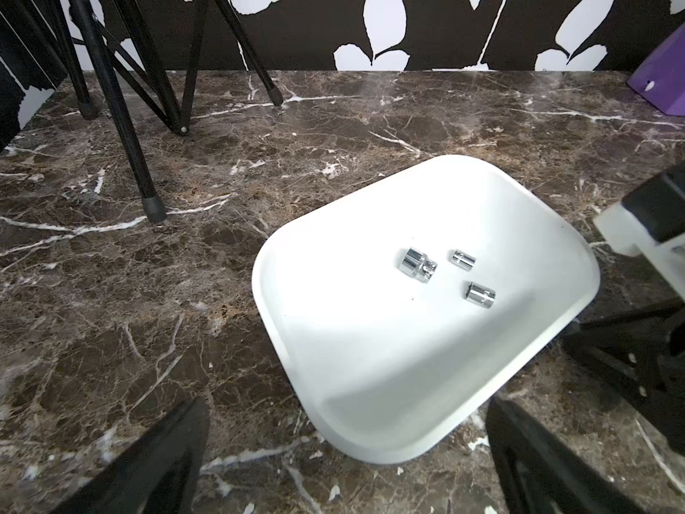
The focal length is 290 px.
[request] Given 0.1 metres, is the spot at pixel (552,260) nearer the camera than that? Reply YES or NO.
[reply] NO
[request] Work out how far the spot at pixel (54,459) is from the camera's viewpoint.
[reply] 0.196 metres
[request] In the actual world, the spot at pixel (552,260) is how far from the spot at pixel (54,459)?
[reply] 0.388 metres
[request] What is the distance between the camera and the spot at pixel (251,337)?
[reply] 0.241 metres
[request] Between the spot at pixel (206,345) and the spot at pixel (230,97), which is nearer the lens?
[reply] the spot at pixel (206,345)
